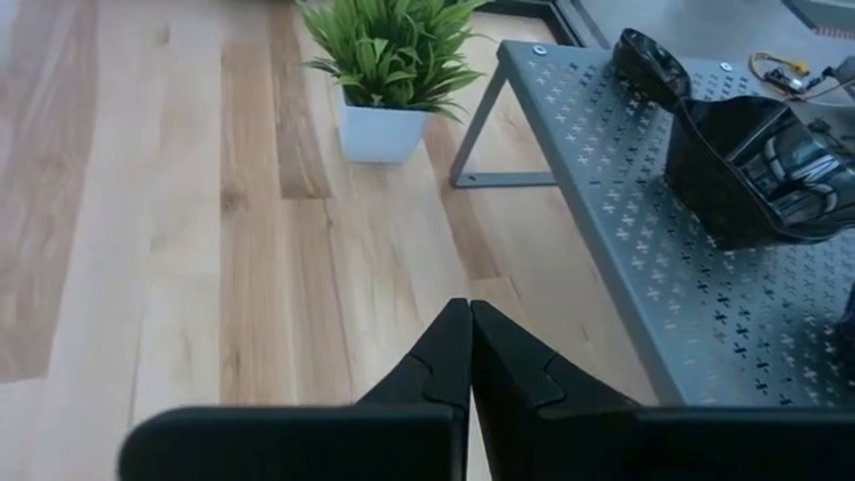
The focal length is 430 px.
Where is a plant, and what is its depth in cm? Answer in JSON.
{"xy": [396, 82], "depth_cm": 30.1}
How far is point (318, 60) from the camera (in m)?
0.311
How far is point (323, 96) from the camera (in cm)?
41.4
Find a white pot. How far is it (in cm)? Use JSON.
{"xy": [378, 131], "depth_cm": 34.0}
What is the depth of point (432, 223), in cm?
36.1
